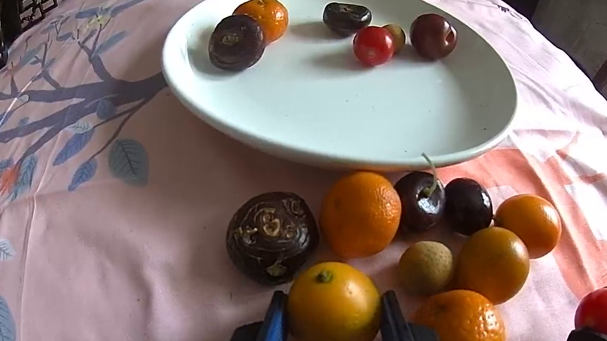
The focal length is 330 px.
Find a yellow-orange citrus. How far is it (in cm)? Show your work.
Location: (334, 310)
Opposite edges: (287, 310), (380, 310)
Span in the image = 380 - 287 = 93 px
True span: about 3.2 cm
Distance = focal length * true span / span in the image = 330 * 3.2 / 93 = 11.4 cm
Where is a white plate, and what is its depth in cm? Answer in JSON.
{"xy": [333, 107], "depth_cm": 19.6}
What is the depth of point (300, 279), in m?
0.114
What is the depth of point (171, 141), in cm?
17.4
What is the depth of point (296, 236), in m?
0.132
